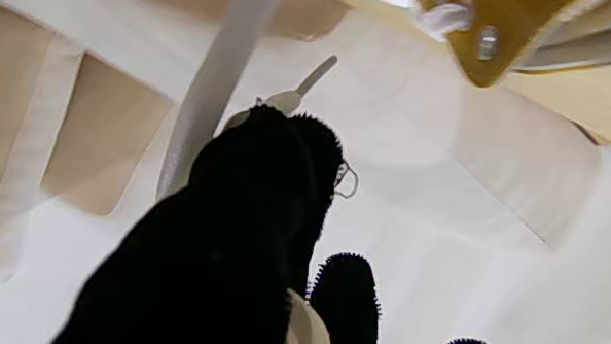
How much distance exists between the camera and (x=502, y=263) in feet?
1.636

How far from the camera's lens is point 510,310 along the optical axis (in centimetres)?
49.5

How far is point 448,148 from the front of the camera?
50.6 cm

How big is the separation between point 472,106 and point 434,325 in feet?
0.637

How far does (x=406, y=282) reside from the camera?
19.55 inches

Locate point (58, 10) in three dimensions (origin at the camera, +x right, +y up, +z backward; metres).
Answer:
(-0.224, 0.146, -0.493)

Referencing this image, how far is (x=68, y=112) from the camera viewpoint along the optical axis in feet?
1.647

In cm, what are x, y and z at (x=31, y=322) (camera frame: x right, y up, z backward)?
(-25.3, -13.9, -49.7)

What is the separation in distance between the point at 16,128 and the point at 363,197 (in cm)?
32.2

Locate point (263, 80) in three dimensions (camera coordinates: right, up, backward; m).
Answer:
(-0.038, 0.082, -0.507)

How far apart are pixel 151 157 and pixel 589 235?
389mm

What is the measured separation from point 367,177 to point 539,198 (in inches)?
5.85

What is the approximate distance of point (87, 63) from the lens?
0.502 metres

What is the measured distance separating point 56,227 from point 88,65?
0.151 m

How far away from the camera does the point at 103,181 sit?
501 mm

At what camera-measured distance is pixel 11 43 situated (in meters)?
0.500

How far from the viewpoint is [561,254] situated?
1.639 feet

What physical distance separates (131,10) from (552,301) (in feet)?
1.466
